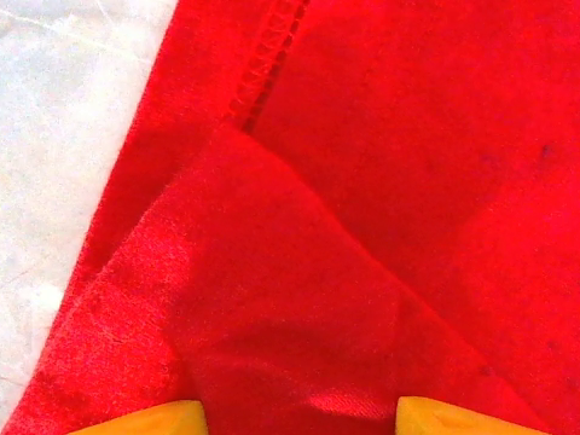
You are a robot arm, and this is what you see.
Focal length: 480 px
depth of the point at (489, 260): 4 inches.
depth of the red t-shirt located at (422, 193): 3 inches.
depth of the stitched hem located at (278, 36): 3 inches.
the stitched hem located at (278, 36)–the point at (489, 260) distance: 2 inches.
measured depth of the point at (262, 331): 3 inches.
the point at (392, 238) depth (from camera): 3 inches.
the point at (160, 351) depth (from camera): 3 inches.
